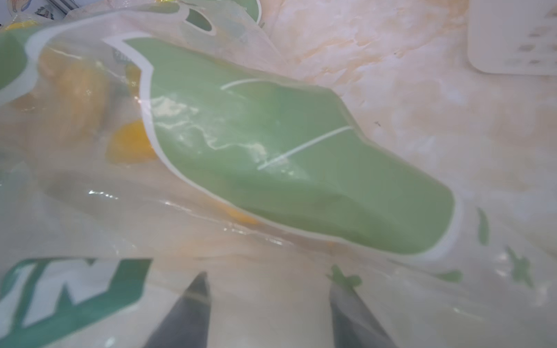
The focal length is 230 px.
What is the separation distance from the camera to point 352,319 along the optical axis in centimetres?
7.4

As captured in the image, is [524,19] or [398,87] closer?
[524,19]

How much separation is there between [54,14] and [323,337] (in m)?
0.889

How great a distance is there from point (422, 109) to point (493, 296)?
0.369 ft

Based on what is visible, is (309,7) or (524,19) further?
(309,7)

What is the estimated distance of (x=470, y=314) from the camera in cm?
12.8

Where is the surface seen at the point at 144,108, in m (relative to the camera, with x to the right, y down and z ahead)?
(-0.063, -0.029, 0.106)

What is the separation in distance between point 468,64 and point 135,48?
0.223m

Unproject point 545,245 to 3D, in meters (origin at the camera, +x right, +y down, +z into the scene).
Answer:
(0.139, 0.034, 0.126)

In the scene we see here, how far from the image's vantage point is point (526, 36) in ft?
0.415

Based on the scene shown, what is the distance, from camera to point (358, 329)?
71mm

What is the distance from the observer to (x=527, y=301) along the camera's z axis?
122 mm

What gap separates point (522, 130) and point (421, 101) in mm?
58

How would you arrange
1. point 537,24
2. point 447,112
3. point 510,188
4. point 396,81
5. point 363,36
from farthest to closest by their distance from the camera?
point 363,36
point 396,81
point 447,112
point 510,188
point 537,24

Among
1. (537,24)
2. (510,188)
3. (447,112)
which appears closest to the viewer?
(537,24)

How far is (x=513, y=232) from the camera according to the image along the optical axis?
0.430ft

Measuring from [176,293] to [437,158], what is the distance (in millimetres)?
205

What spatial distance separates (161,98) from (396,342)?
0.170 meters

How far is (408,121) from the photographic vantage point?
172 mm

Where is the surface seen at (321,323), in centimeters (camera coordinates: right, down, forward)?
(2.7, 8.6, 15.1)

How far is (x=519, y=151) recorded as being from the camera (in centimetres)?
14.3

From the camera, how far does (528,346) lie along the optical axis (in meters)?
0.118

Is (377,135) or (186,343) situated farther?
(377,135)
